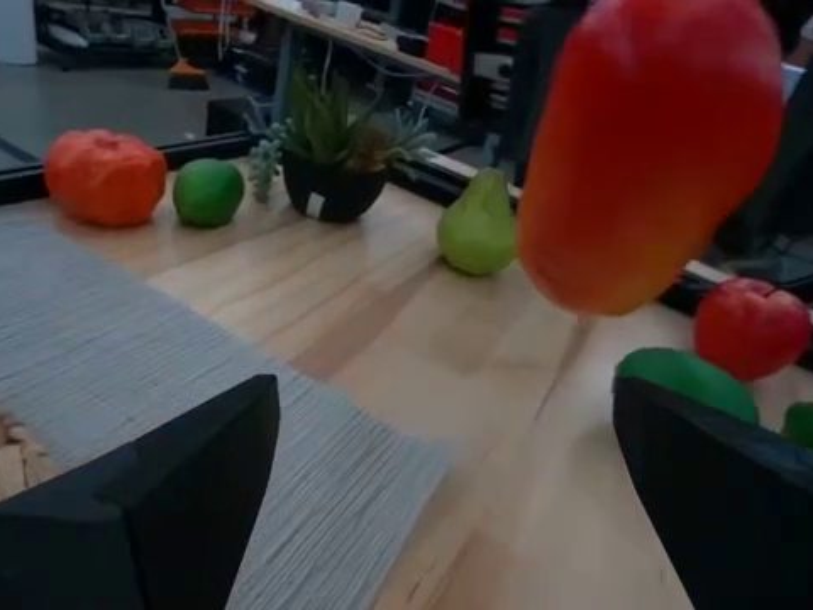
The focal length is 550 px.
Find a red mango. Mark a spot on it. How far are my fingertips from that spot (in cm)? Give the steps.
Where the fingertips would meet: pixel (455, 406), depth ~ 11.0 cm
Red mango: pixel (659, 127), depth ~ 12.7 cm
Ahead = object depth - fingertip depth = 12.7 - 11.0 = 1.7 cm
Right of the fingertips ~ 4.9 cm
Down from the fingertips ~ -6.2 cm
Straight-line distance = sqrt(ahead**2 + right**2 + down**2) = sqrt(1.7**2 + 4.9**2 + (-6.2)**2) = 8.1 cm
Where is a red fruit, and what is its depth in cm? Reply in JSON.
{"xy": [752, 321], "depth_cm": 41.6}
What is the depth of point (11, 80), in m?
3.001
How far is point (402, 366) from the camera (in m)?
0.350
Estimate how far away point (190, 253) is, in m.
0.397
